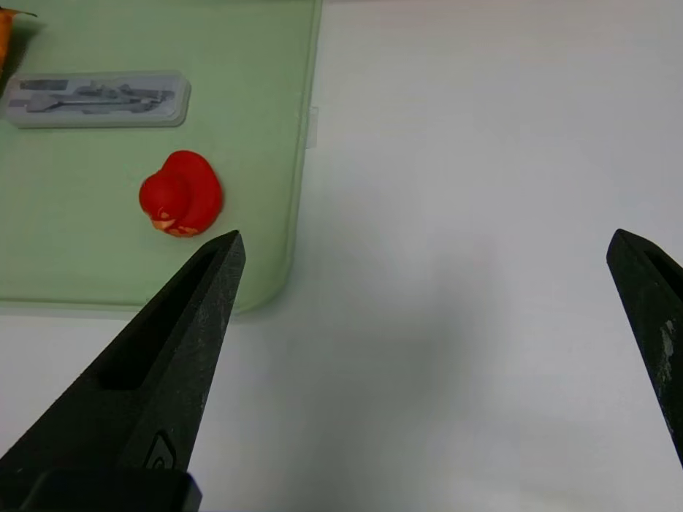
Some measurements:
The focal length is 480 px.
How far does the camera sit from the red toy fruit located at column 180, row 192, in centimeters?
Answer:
25.8 centimeters.
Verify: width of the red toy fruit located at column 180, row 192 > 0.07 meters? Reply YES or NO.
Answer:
NO.
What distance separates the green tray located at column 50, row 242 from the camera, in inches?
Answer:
11.7 inches.
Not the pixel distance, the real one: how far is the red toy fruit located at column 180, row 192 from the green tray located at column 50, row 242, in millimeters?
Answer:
111 millimeters.
